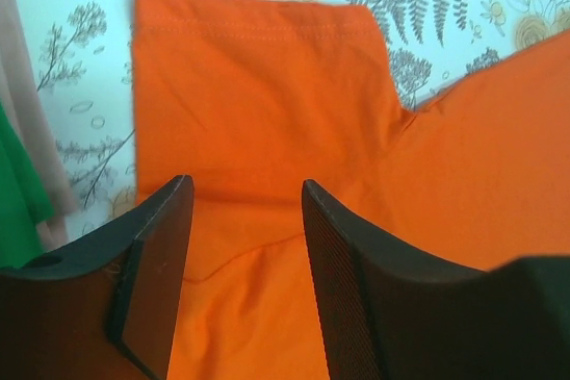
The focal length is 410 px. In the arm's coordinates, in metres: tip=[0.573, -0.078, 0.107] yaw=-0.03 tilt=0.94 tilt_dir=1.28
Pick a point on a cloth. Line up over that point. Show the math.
Cloth: pixel (263, 96)
Where the gripper would land: (194, 170)
Gap right in the image ≈ 0.040 m
Gap up in the image ≈ 0.043 m
Image right, in the arm's axes = (cos(yaw), sin(yaw)) = (cos(-0.03), sin(-0.03)) = (1.000, -0.030)
Image up, in the arm's axes = (-sin(yaw), cos(yaw)) = (0.030, 1.000)
Move = gap right * image right + gap up * image up = 0.040 * (1.000, -0.030) + 0.043 * (0.030, 1.000) = (0.041, 0.042) m
New position = tip + move = (0.573, -0.078) + (0.041, 0.042) = (0.614, -0.036) m
Length of the move = sqrt(0.041^2 + 0.042^2) = 0.059 m
Lined up before the move (within 0.02 m)? 0.059 >= 0.02, so no
